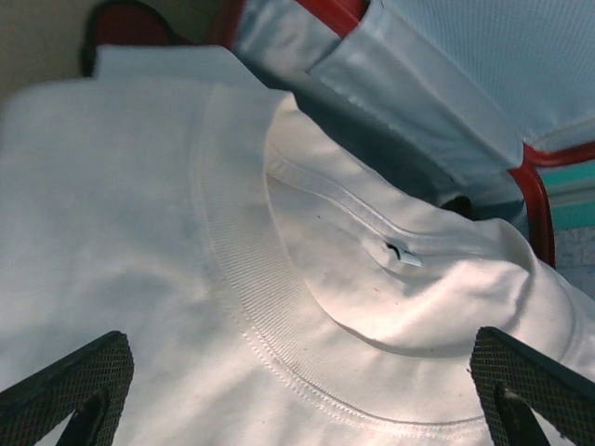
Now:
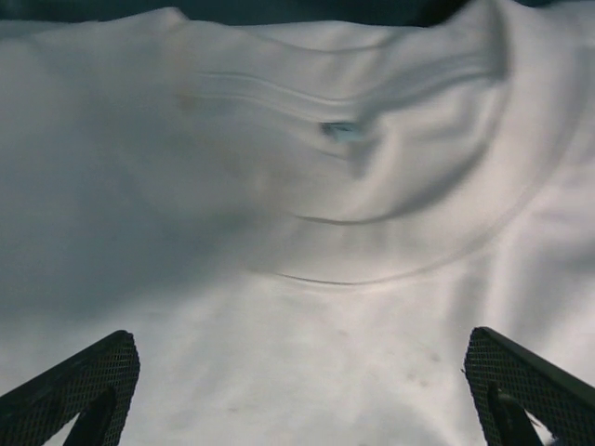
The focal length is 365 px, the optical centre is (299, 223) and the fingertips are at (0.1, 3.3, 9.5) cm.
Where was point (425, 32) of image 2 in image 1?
[463, 218]
